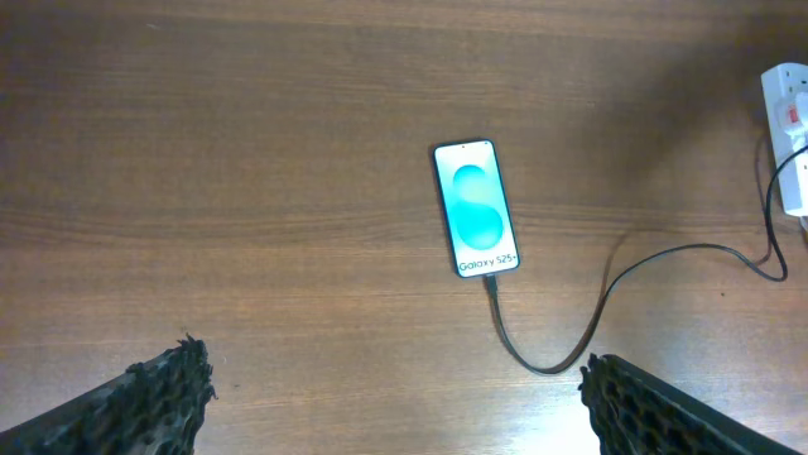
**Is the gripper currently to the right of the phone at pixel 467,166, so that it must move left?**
No

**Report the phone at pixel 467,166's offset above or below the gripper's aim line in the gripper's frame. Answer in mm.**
78 millimeters down

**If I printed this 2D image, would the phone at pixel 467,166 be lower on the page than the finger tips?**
No

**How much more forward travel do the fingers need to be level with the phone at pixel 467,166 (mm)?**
About 404 millimeters

